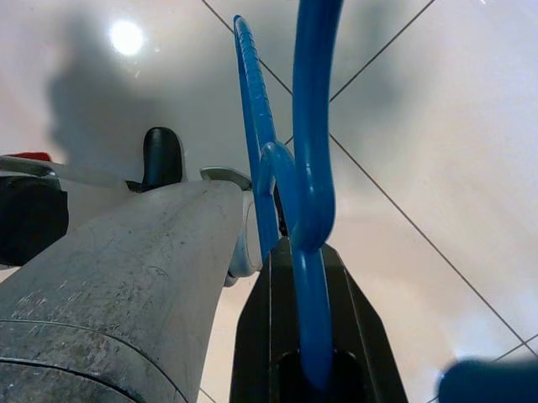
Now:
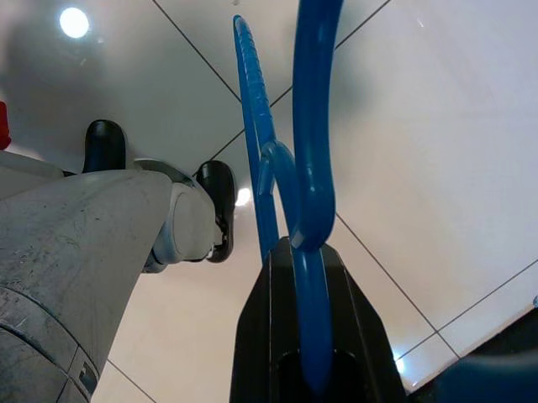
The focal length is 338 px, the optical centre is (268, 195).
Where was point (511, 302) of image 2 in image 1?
out of view
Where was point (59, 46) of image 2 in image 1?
[115, 59]
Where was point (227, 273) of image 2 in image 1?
hidden
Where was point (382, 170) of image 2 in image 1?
[453, 164]
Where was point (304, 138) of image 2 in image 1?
on the gripper
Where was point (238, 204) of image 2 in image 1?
hidden
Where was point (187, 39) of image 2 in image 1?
hidden
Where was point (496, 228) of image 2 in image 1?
out of view
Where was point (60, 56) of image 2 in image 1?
[116, 69]
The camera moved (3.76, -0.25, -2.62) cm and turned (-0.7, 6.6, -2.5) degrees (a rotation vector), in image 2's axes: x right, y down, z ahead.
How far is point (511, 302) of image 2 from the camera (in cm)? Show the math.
In image 1: out of view, so can't triangulate
Depth by eye ≈ 70.2 cm
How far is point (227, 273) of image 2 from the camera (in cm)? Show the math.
In image 1: hidden, so can't triangulate
Depth by eye ≈ 67.6 cm
